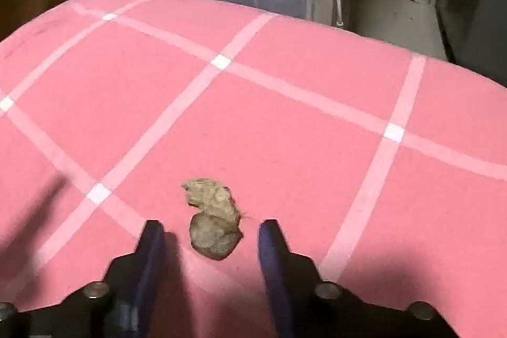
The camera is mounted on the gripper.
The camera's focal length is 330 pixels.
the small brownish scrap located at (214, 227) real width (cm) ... 2.0
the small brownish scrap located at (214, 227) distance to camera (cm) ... 12.0
